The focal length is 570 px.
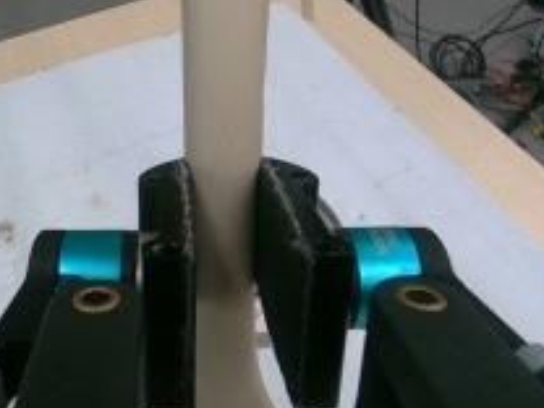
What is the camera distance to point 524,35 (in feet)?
5.587

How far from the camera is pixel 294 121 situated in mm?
487

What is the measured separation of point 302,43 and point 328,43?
32 millimetres

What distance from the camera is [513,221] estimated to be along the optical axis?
0.436m

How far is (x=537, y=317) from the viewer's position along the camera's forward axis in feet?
1.271

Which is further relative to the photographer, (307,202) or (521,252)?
(521,252)

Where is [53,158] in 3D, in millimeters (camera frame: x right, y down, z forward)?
(-180, -38, 445)

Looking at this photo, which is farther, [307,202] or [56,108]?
[56,108]

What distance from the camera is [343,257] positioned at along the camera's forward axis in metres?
0.077

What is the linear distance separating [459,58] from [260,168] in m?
1.605

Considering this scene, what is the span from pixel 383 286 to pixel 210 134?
0.039 m

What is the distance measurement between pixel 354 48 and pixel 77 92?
270 mm

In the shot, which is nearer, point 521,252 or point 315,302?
point 315,302

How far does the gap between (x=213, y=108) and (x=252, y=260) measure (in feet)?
0.106

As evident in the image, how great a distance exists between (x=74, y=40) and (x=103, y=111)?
13.7 cm

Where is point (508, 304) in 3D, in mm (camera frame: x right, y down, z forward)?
(145, 63, 392)

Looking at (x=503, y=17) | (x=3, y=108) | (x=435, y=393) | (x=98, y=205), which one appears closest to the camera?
(x=435, y=393)

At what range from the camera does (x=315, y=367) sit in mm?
82

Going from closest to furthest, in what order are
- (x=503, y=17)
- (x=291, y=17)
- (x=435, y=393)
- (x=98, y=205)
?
(x=435, y=393)
(x=98, y=205)
(x=291, y=17)
(x=503, y=17)

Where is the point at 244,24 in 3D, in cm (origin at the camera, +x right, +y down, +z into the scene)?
(-0.4, -2.8, 8.8)

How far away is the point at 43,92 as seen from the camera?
1.626ft

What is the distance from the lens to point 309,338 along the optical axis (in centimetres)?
8.1

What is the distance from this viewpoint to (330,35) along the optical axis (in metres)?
0.586
